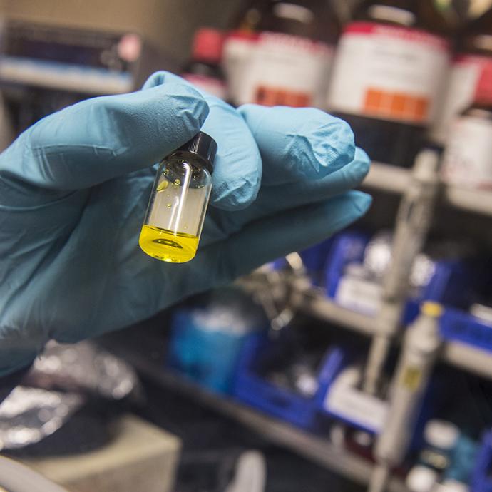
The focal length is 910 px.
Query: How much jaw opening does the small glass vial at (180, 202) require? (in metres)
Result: 0.018 metres
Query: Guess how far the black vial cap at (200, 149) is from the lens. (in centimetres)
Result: 30.0 centimetres
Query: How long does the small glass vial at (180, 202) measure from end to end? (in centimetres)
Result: 4.4 centimetres
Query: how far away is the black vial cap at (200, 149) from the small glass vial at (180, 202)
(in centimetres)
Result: 1.9 centimetres
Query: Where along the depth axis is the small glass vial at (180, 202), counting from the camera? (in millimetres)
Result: 296 millimetres
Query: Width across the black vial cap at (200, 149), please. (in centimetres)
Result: 1.2 centimetres
